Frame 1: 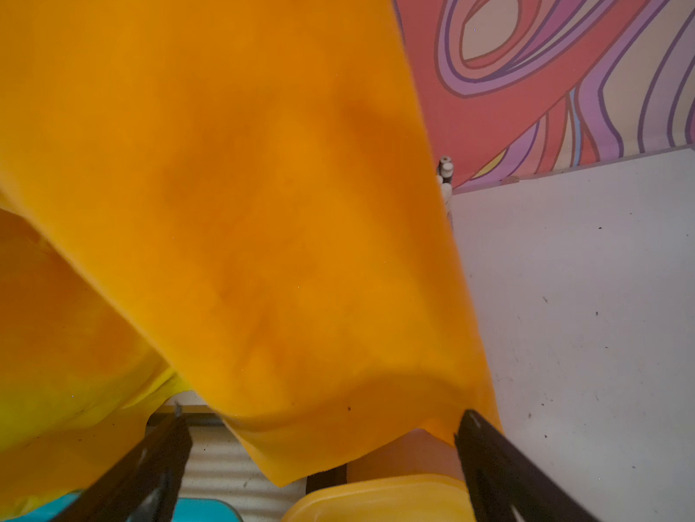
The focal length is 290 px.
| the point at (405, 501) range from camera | 21.7 centimeters |
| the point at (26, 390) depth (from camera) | 16.1 centimeters |
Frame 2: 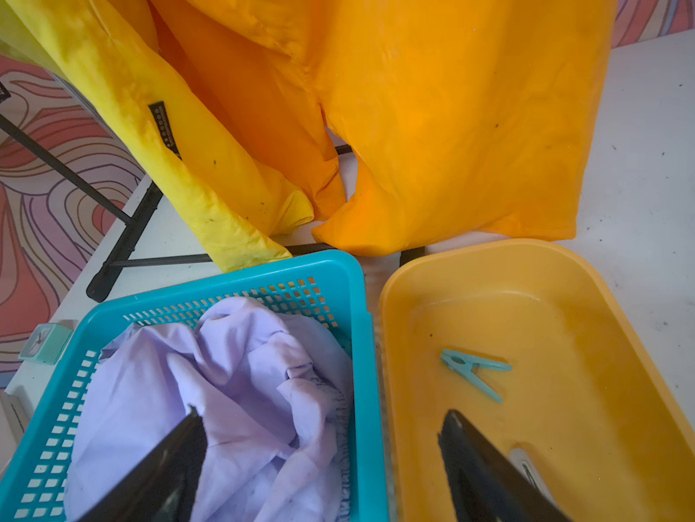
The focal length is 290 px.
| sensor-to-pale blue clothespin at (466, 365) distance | 27.5 centimeters |
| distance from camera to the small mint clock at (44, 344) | 45.4 centimeters |
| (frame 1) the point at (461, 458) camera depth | 9.8 centimeters |
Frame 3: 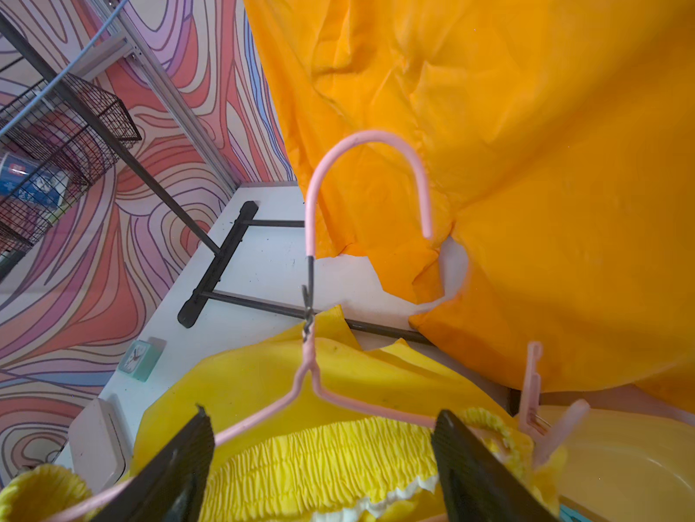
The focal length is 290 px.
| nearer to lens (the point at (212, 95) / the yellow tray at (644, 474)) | the yellow tray at (644, 474) |
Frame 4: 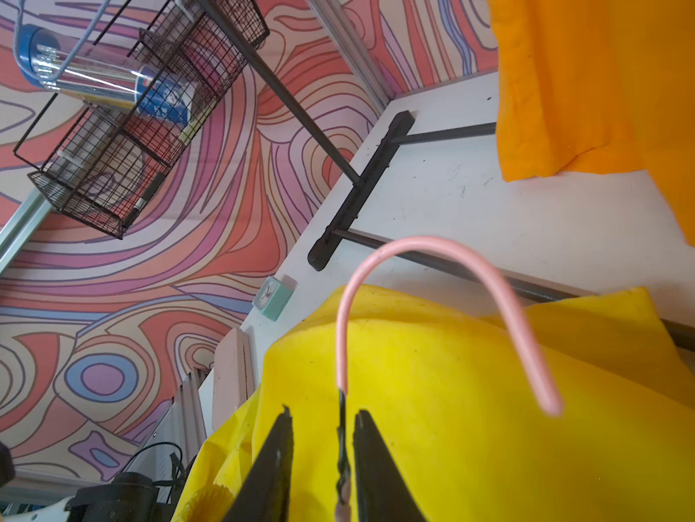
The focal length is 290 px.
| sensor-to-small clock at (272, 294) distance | 50.8 centimeters |
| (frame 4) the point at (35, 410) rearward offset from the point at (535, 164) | 18.7 centimeters |
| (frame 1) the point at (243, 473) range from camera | 27.4 centimeters |
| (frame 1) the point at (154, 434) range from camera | 7.2 centimeters |
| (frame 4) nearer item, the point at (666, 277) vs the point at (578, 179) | the point at (666, 277) |
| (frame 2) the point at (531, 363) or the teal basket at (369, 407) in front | the teal basket at (369, 407) |
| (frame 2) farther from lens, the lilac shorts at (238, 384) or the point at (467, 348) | the point at (467, 348) |
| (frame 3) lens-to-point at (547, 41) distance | 11.6 centimeters |
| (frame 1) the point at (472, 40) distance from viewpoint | 34.8 centimeters |
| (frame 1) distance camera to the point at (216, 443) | 29.8 centimeters |
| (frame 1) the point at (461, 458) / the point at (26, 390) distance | 23.9 centimeters |
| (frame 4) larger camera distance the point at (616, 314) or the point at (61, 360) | the point at (61, 360) |
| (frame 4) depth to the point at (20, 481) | 48.1 centimeters |
